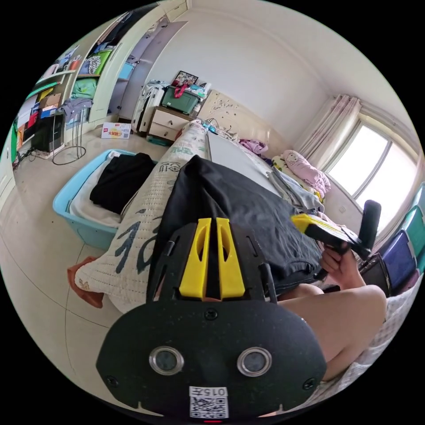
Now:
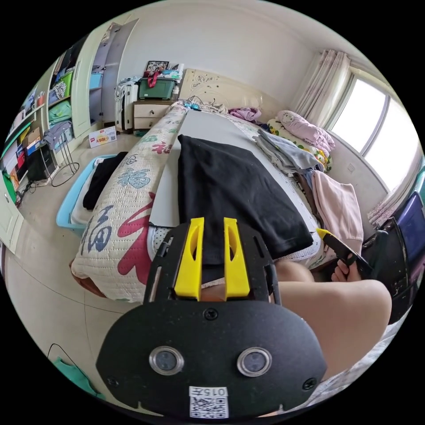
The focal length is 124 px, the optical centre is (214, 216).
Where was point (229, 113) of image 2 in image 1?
[240, 142]
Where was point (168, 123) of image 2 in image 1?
[195, 139]
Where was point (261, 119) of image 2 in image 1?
[266, 154]
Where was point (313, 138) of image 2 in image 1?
[313, 180]
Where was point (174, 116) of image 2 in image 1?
[197, 134]
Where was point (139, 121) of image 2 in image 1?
[155, 128]
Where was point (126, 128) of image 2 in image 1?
[140, 130]
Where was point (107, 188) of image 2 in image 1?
[153, 190]
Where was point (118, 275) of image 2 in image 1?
hidden
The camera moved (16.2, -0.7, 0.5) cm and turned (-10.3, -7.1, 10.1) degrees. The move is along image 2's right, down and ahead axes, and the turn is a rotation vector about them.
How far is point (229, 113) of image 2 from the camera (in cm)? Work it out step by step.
Match in image 1: (240, 142)
Lens distortion: too large to triangulate
Depth by eye: about 165.3 cm
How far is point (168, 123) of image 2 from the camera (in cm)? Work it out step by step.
Match in image 1: (195, 139)
Lens distortion: too large to triangulate
Depth by eye: about 67.8 cm
